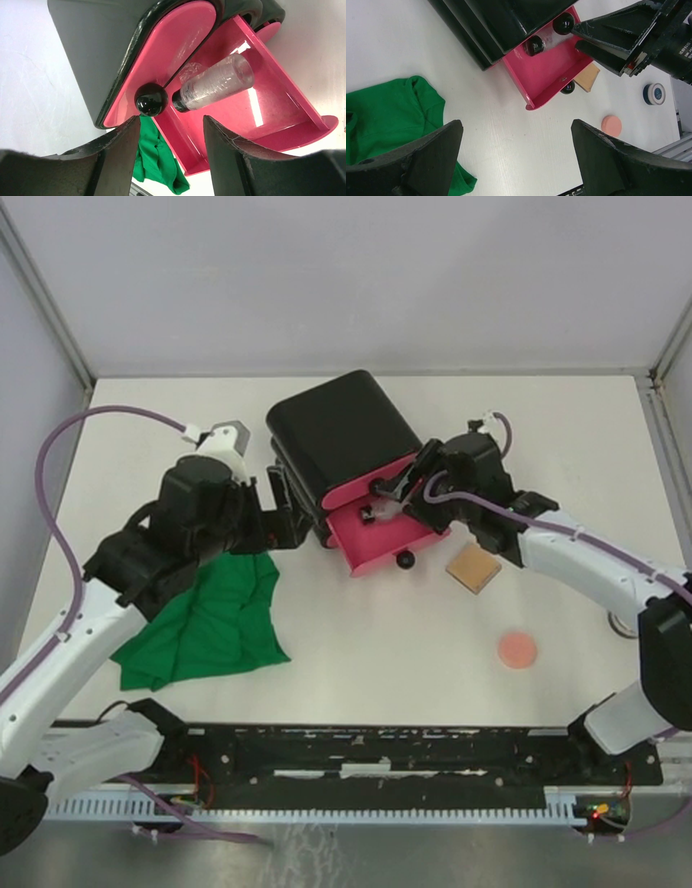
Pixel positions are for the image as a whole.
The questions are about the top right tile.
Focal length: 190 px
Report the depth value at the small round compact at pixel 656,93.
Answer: 547 mm
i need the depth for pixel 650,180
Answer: 61 mm
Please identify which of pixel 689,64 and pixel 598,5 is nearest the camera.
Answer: Pixel 689,64
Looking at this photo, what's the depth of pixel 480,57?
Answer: 325 mm
